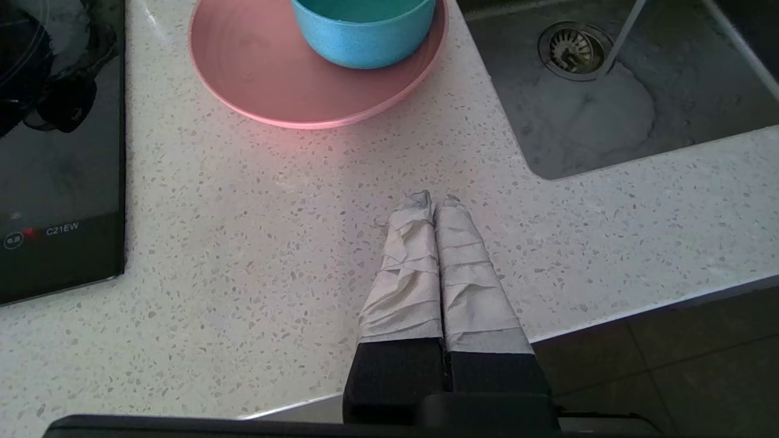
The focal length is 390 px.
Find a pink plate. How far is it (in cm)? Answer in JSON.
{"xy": [274, 79], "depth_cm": 31.1}
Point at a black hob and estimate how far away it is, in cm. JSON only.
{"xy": [54, 152], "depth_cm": 29.6}
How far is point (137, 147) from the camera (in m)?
0.303
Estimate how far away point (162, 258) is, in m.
0.273
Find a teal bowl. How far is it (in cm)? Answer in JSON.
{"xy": [364, 36], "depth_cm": 26.8}
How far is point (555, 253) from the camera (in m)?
0.263
